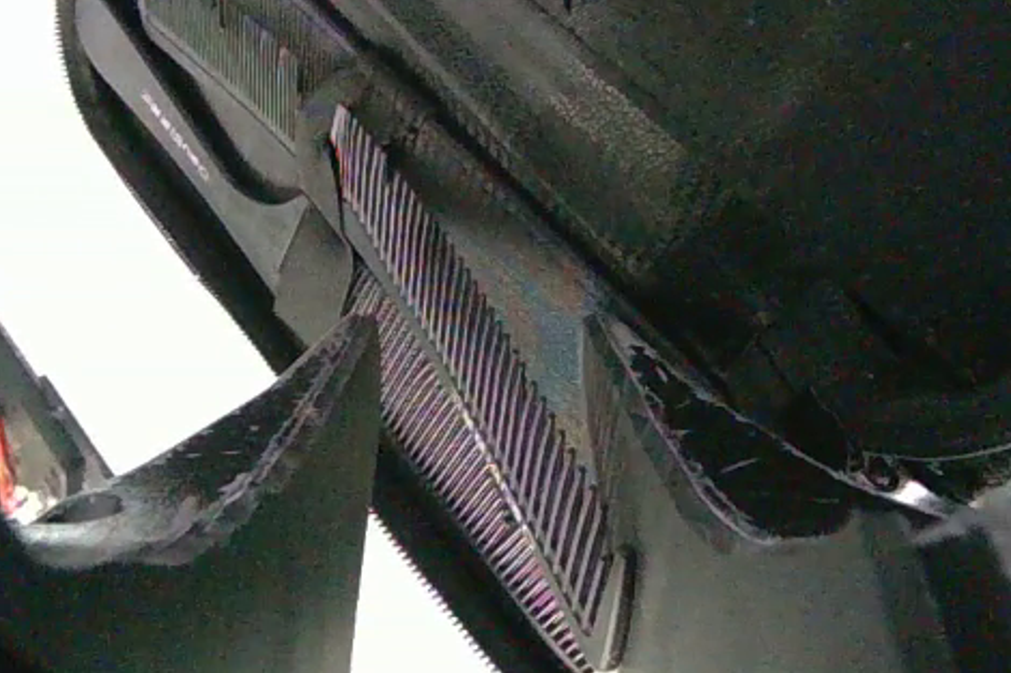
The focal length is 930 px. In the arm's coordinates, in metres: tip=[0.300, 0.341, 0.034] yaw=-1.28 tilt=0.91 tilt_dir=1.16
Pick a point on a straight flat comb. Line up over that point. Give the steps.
Straight flat comb: at (480, 383)
Spot straight below the gripper: (505, 321)
Error right in the image ≈ 0.002 m
Error up in the image ≈ -0.008 m
Image right, in the arm's axes = (cos(yaw), sin(yaw)) = (cos(-1.28), sin(-1.28)) = (0.287, -0.958)
Image up, in the arm's axes = (-sin(yaw), cos(yaw)) = (0.958, 0.287)
Move = error right · image right + error up · image up = 0.002 · (0.287, -0.958) + (-0.008) · (0.958, 0.287) = (-0.007, -0.004) m
New position = tip + move = (0.300, 0.341) + (-0.007, -0.004) = (0.293, 0.337) m
Distance to move = √((-0.007)² + (-0.004)²) = 0.008 m
Lined up before the move (within 0.02 m)? 0.008 < 0.02, so yes
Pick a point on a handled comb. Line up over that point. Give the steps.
Handled comb: at (130, 63)
Spot straight below the gripper: (505, 321)
Error right in the image ≈ -0.115 m
Error up in the image ≈ 0.029 m
Image right, in the arm's axes = (cos(yaw), sin(yaw)) = (cos(-1.28), sin(-1.28)) = (0.287, -0.958)
Image up, in the arm's axes = (-sin(yaw), cos(yaw)) = (0.958, 0.287)
Move = error right · image right + error up · image up = -0.115 · (0.287, -0.958) + 0.029 · (0.958, 0.287) = (-0.005, 0.118) m
New position = tip + move = (0.300, 0.341) + (-0.005, 0.118) = (0.295, 0.459) m
Distance to move = √((-0.005)² + 0.118²) = 0.118 m
Lined up before the move (within 0.02 m)? 0.118 ≥ 0.02, so no
